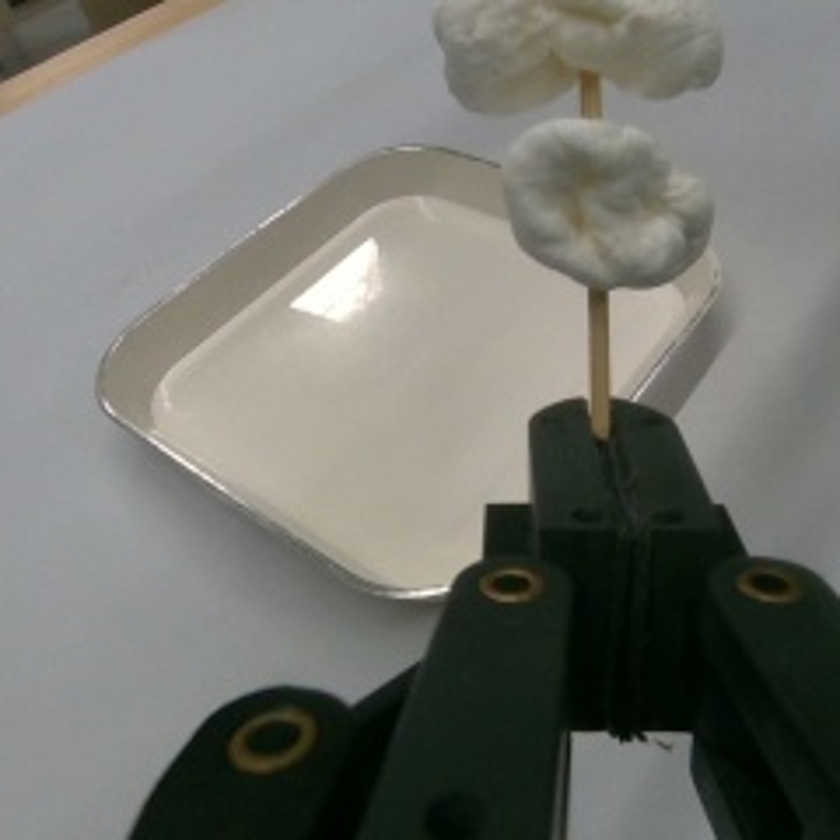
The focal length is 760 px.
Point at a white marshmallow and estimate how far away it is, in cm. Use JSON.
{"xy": [607, 211], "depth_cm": 9.7}
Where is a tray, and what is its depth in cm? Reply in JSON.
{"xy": [334, 376], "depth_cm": 23.8}
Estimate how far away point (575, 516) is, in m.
0.085
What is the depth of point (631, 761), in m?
0.160
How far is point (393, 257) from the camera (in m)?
0.273
